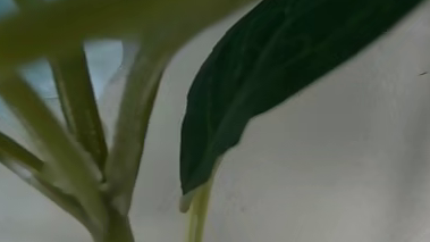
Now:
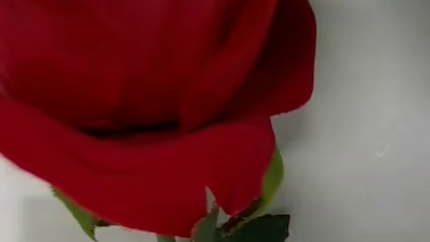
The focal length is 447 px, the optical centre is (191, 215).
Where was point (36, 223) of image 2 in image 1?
out of view
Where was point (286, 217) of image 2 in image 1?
out of view
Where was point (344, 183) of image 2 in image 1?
out of view
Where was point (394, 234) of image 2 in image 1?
out of view
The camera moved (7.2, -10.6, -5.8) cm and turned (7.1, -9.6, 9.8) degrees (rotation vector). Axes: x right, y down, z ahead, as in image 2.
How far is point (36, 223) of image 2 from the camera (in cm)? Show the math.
Match in image 1: out of view, so can't triangulate
Depth ≈ 13.0 cm
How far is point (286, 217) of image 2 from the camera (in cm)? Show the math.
Match in image 1: out of view, so can't triangulate
Depth ≈ 12.4 cm
